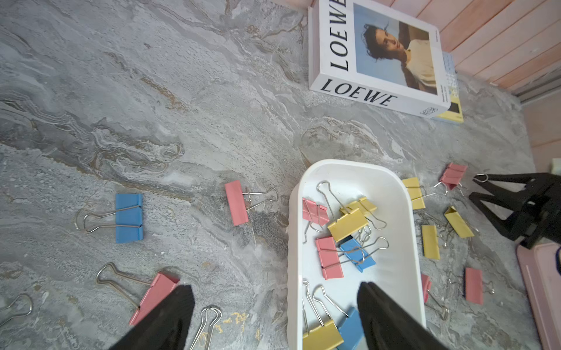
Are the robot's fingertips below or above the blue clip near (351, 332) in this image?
Above
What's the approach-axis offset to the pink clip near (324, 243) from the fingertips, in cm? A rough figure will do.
14 cm
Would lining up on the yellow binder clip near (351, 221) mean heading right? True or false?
True
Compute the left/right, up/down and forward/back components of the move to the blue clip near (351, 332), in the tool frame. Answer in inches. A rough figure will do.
Right: 4 in; down: 8 in; forward: 3 in
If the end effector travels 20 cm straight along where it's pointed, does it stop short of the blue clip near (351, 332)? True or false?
False
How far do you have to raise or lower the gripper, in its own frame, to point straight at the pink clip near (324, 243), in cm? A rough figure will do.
Down: 11 cm
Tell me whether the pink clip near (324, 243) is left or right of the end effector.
Right
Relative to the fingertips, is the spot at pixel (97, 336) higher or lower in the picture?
Lower
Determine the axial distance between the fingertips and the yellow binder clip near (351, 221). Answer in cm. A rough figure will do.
16 cm
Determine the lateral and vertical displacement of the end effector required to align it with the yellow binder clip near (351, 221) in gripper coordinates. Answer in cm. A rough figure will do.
Right: 11 cm; down: 9 cm
